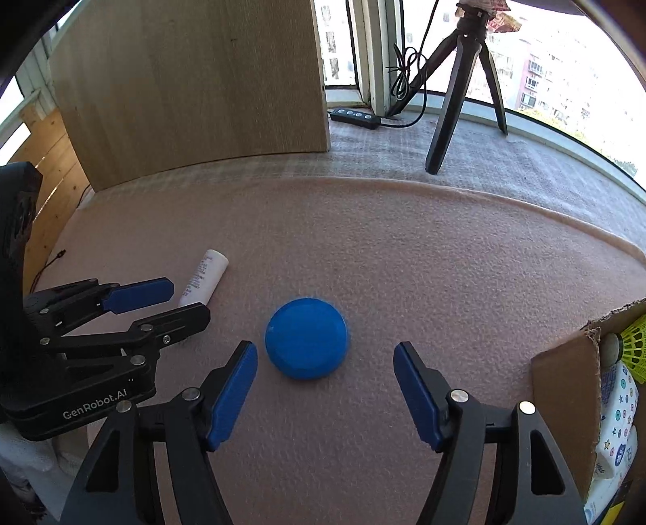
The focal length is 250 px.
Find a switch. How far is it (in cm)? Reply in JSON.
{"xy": [355, 117], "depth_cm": 27.1}
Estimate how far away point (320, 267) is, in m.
0.179
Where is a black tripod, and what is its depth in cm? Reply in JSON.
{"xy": [456, 85], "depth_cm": 15.6}
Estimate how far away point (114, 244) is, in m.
0.244
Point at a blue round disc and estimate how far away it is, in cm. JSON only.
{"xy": [307, 338], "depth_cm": 14.3}
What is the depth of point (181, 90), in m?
0.198
